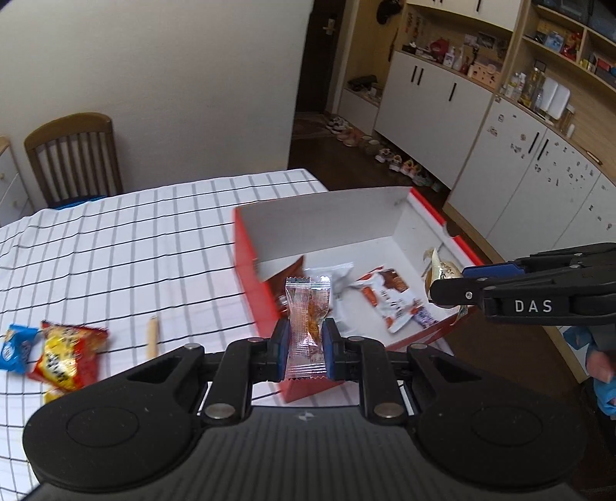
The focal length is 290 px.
At what distance from the camera does the spot at (x=139, y=158) appear?
(a) 1.01 meters
(b) 0.52 meters
Answer: a
What's the camera depth reading for the spot at (x=263, y=156)?
(a) 0.86 meters
(b) 0.38 meters
(c) 0.57 meters
(d) 1.29 meters
Answer: d
Distance from the spot at (x=327, y=136) to the spot at (x=346, y=41)?
(a) 1.88 meters
(b) 1.04 meters
Answer: b
Please estimate how far the spot at (x=139, y=158) lies from the spot at (x=143, y=53).
(a) 0.25 meters
(b) 0.45 meters
Answer: b
How far back from the lens is the spot at (x=143, y=53)?
(a) 1.13 meters
(b) 0.71 meters
Answer: b
Compute the depth of the spot at (x=346, y=41) in camera coordinates.
(a) 2.23 meters
(b) 4.45 meters
(c) 1.12 meters
Answer: a
